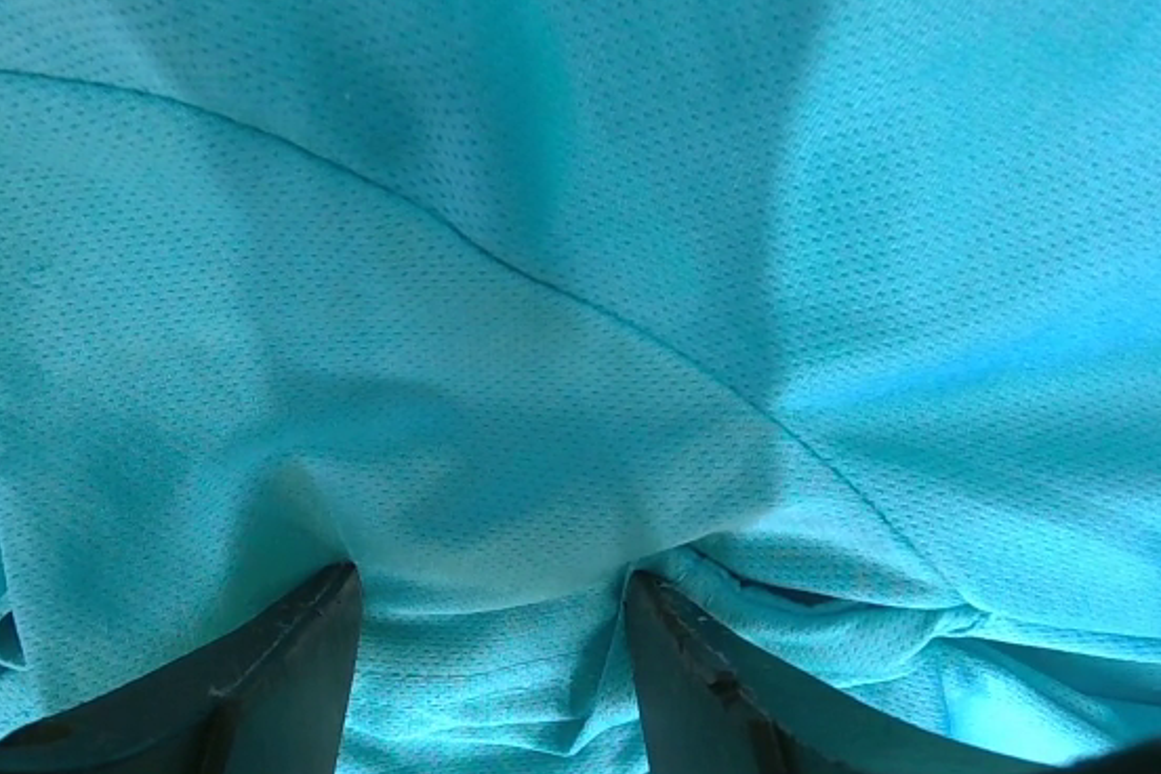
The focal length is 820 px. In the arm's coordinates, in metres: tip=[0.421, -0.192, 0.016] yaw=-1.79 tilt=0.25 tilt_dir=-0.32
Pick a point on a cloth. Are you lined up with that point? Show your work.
Cloth: pixel (493, 284)
Going straight down, the gripper lands at: (489, 582)
Gap right in the picture ≈ 0.000 m
Gap up in the picture ≈ 0.059 m
Picture right, in the arm's axes = (cos(yaw), sin(yaw)) = (cos(-1.79), sin(-1.79)) = (-0.217, -0.976)
Picture up, in the arm's axes = (-sin(yaw), cos(yaw)) = (0.976, -0.217)
Move = gap right · picture right + gap up · picture up = 0.000 · (-0.217, -0.976) + 0.059 · (0.976, -0.217) = (0.058, -0.013) m
Target = tip + move = (0.421, -0.192) + (0.058, -0.013) = (0.479, -0.205) m
Distance to move = √(0.058² + (-0.013)²) = 0.059 m
Lined up (within 0.02 m)? 0.059 ≥ 0.02, so no
